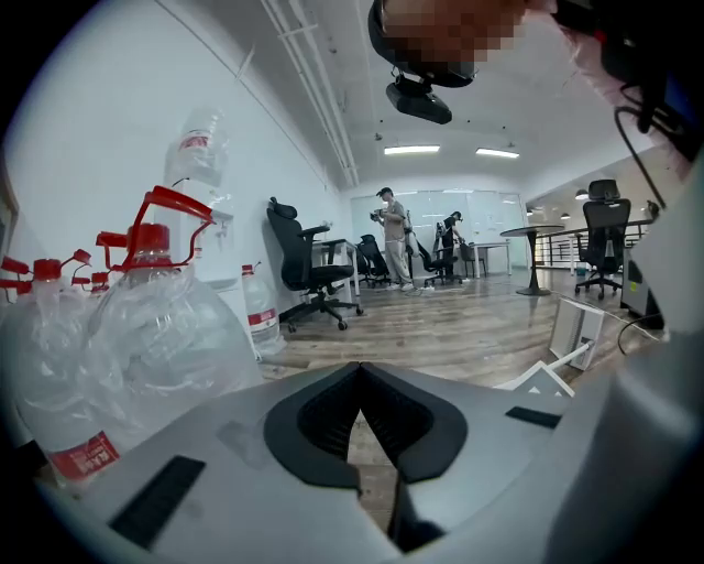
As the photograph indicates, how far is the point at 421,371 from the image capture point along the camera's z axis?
1.900ft

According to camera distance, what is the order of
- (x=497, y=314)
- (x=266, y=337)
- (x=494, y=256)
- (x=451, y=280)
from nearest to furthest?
(x=266, y=337) → (x=497, y=314) → (x=451, y=280) → (x=494, y=256)

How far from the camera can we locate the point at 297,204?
6.095ft

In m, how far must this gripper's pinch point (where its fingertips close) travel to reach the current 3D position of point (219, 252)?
0.77

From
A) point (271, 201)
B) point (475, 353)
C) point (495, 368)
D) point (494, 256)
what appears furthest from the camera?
point (494, 256)

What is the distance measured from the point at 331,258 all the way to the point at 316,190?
1.61 m

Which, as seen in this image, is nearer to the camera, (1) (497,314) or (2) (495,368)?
(2) (495,368)

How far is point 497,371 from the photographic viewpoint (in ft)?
1.52

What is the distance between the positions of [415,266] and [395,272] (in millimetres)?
1721

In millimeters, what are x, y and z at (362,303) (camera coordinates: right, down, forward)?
(81, 256, 1917)

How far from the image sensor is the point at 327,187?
3.10 meters

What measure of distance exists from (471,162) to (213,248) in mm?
5824

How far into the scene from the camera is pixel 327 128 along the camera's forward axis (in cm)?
201.8

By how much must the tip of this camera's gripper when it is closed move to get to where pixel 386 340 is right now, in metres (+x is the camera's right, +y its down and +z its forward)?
(0.168, 0.283, 0.792)

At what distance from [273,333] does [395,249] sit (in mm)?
1999

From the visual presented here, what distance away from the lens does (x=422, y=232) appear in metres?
4.00

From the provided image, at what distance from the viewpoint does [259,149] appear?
3.623 ft

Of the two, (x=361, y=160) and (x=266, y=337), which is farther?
(x=361, y=160)

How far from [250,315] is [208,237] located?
42.9 cm

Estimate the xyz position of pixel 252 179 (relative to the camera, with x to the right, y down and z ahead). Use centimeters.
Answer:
(-82.0, -81.7, 107.6)

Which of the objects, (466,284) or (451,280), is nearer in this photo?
(466,284)

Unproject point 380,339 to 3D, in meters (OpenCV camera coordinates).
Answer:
(0.142, 0.338, 0.926)

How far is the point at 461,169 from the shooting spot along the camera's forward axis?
11.838 ft

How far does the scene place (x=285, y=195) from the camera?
5.229 feet

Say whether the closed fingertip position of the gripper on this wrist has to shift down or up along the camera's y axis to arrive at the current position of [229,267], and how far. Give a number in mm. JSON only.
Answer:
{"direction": "up", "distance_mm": 117}

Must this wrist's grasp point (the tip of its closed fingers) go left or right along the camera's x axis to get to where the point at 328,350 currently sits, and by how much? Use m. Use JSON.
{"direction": "left", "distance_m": 0.152}

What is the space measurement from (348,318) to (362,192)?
12.659 feet
